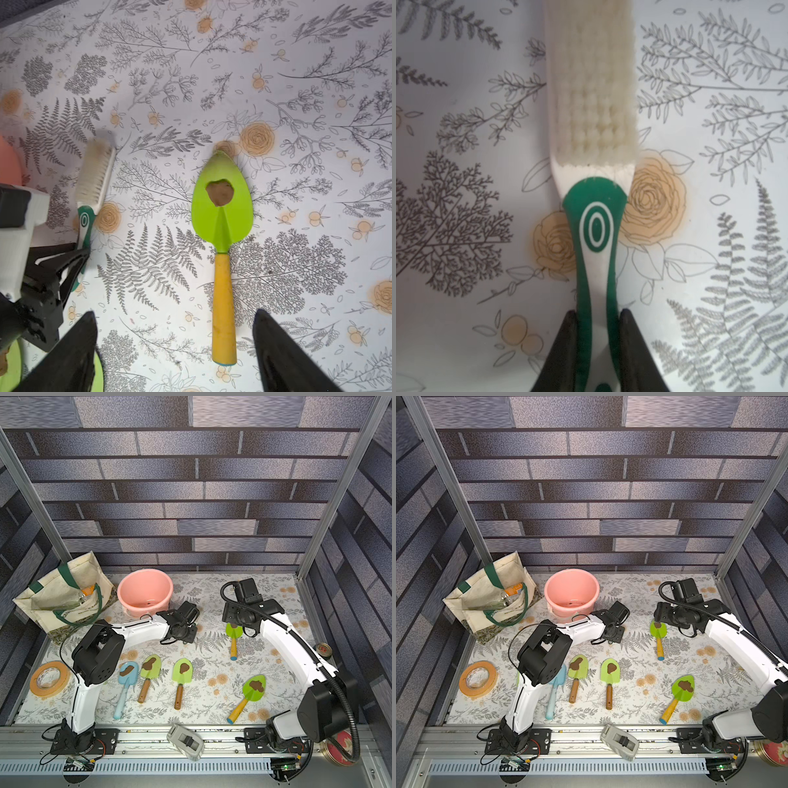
the white-bristled brush at (95, 176) left/right of gripper = Left
fingertips to the white-bristled brush at (95, 176) along approach axis = 0.214 meters
